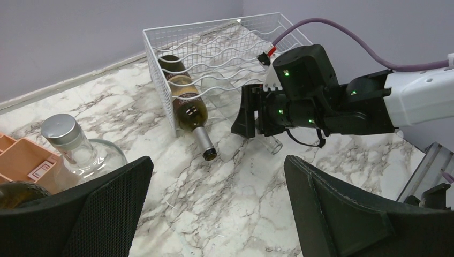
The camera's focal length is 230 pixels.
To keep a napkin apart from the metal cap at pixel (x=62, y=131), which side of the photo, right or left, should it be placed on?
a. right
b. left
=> a
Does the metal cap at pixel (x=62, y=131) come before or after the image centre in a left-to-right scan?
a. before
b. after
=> a
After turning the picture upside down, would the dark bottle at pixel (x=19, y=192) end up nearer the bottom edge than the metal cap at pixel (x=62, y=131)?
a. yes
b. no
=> b
